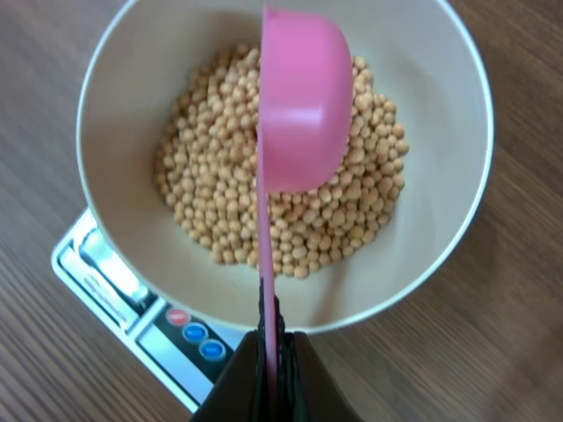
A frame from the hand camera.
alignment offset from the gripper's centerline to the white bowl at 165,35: 2.1 inches to the left; 2.8 inches up.
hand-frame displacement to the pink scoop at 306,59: 0.3 inches to the right; 2.6 inches up; 1.6 inches forward.
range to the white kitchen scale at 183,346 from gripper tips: 6.0 inches.
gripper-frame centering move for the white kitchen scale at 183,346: 2.2 inches to the left; 3.8 inches down.
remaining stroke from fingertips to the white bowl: 5.1 inches.
